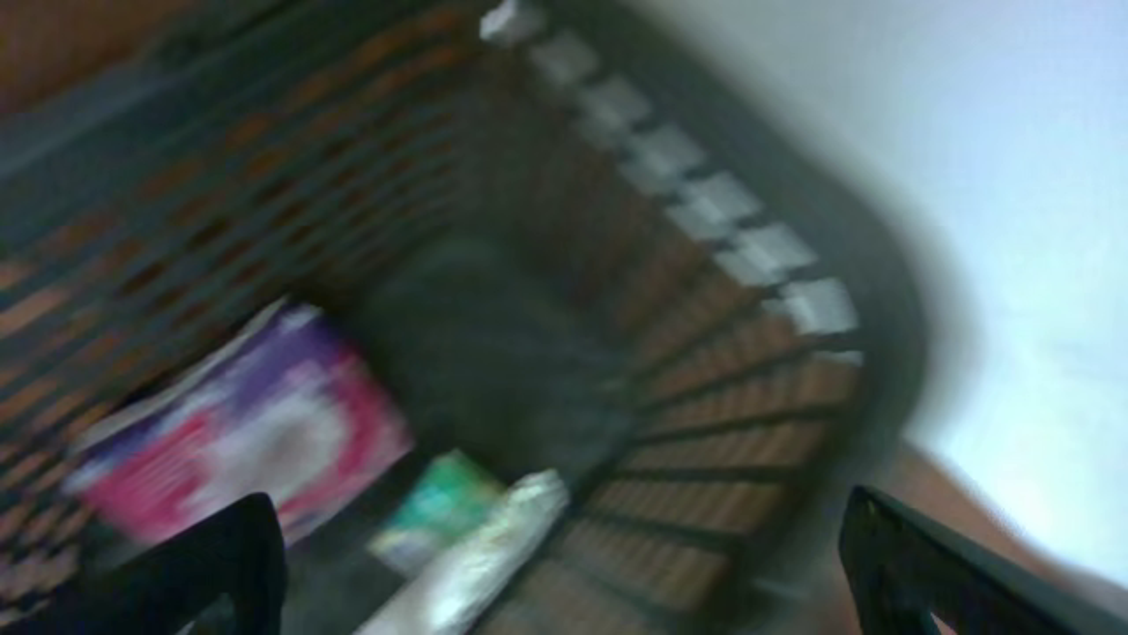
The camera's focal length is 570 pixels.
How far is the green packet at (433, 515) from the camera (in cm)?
37.4
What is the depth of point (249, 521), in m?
0.09
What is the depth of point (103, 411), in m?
0.30
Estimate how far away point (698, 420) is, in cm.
35.8
